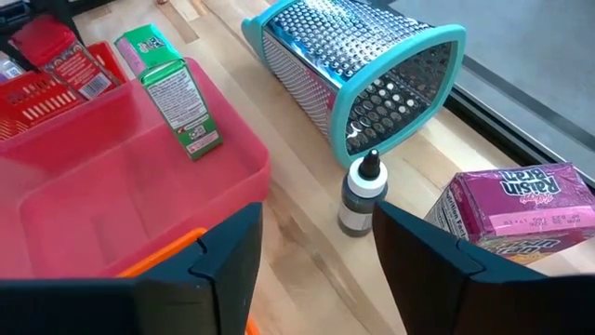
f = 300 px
What is the projected distance from the fingertips to the small bottle located at (361, 195) along the approach direction? A rough figure will do. 10 cm
How far to the side of the end effector does the pink box located at (521, 209) lie? A rough figure will do. right 11 cm
Does the direction the gripper faces take it within 4 cm of the small bottle located at (361, 195)? no
How far forward must the end effector still travel before its fingertips draw even with the pink box located at (521, 209)? A rough figure will do. 5 cm
